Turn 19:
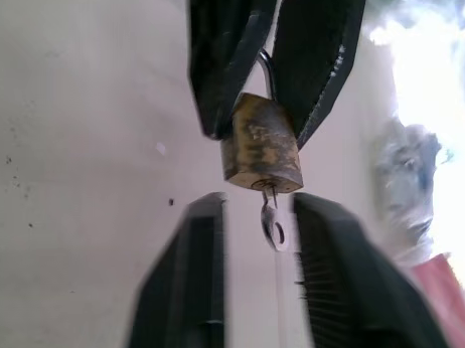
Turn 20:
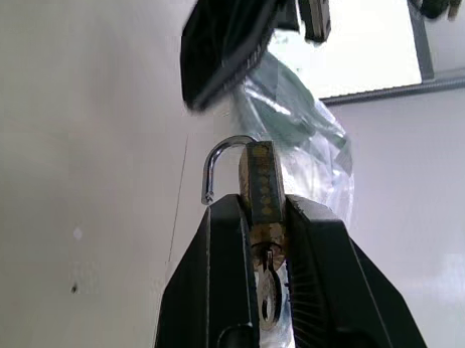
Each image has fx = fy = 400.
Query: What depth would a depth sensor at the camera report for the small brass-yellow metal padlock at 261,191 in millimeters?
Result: 96 millimetres
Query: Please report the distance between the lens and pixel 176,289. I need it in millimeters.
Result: 66 millimetres
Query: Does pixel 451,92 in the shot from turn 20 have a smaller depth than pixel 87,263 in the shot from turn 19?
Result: no
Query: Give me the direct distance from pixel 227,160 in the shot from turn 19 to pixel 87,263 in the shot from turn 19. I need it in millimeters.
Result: 77 millimetres
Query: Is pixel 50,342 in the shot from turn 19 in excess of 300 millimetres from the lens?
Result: no
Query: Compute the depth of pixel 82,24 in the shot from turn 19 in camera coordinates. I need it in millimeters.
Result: 175 millimetres
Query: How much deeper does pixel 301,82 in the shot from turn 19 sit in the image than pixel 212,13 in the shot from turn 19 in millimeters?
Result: 23 millimetres
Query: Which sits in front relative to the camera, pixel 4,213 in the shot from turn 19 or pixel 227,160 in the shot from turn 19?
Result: pixel 227,160 in the shot from turn 19
